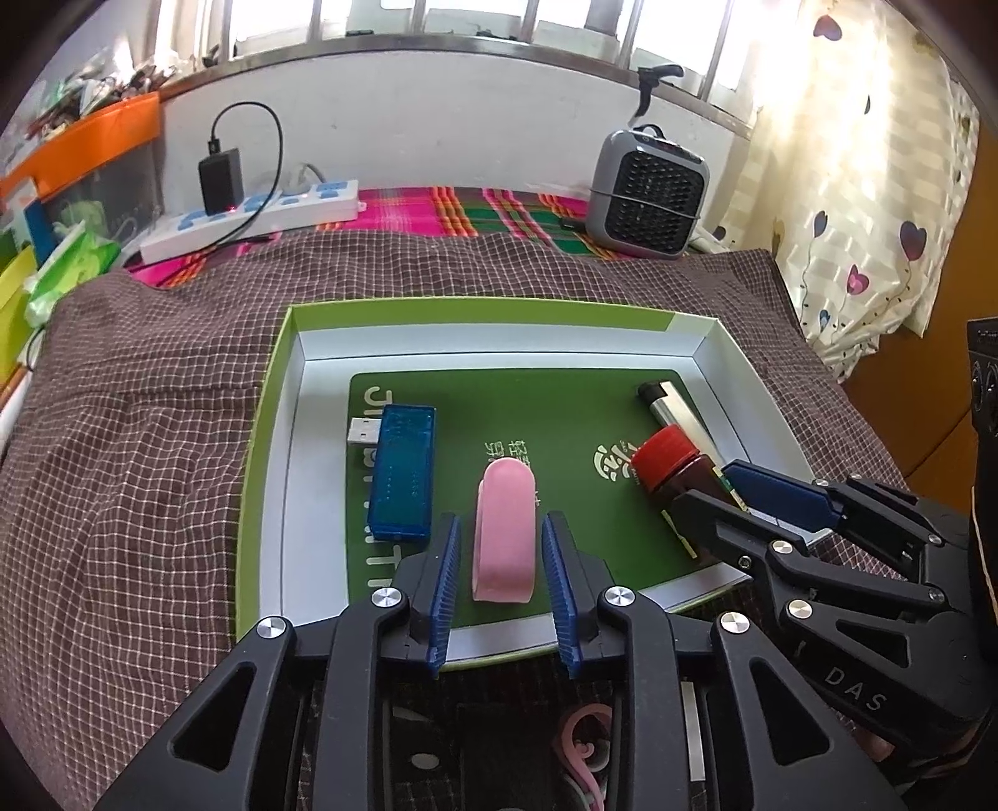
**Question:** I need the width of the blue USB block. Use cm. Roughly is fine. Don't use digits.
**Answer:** two centimetres

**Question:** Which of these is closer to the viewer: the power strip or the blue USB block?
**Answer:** the blue USB block

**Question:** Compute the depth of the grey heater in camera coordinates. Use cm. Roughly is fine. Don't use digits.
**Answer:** twenty-nine centimetres

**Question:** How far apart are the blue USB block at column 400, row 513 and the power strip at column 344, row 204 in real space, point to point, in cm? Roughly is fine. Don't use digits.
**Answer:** thirty-three centimetres

